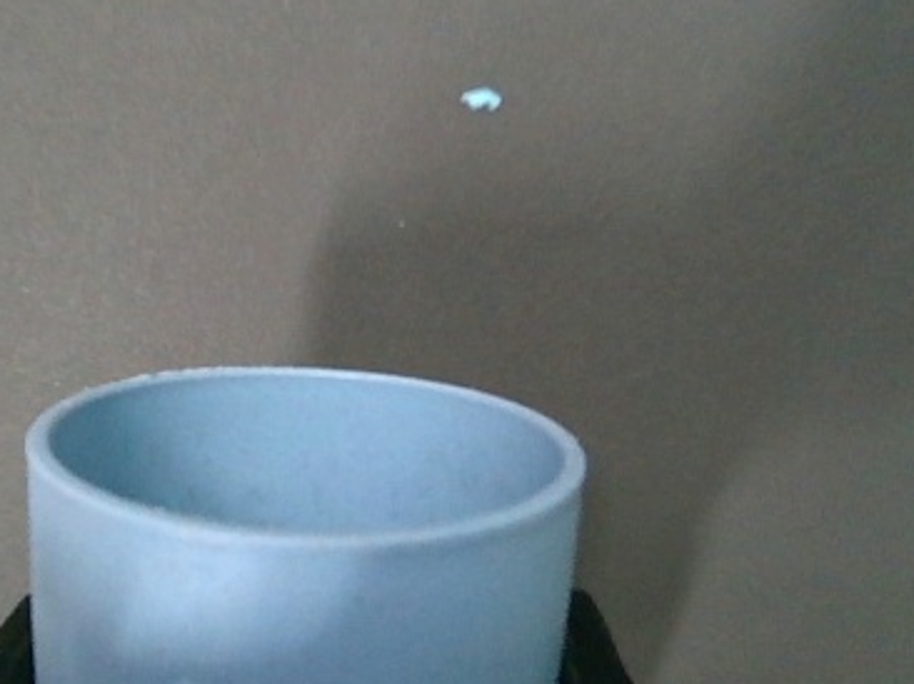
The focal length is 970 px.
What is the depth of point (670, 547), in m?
0.204
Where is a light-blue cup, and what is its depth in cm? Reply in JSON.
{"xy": [303, 570], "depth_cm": 9.9}
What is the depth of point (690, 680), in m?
0.209
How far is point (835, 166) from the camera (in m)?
0.186
